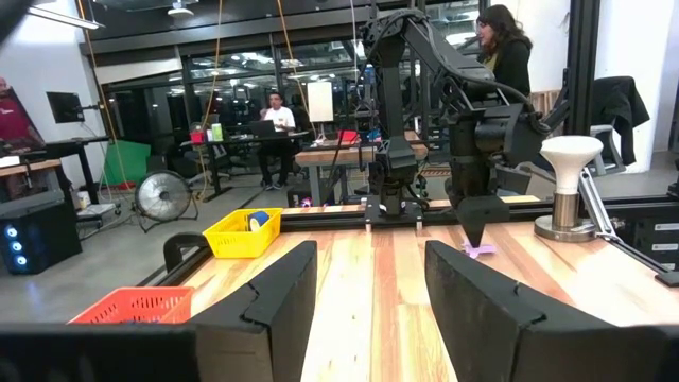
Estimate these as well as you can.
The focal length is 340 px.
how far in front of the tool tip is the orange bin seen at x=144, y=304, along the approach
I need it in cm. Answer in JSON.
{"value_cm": 26.8}
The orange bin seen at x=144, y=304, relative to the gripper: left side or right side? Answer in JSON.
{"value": "left"}
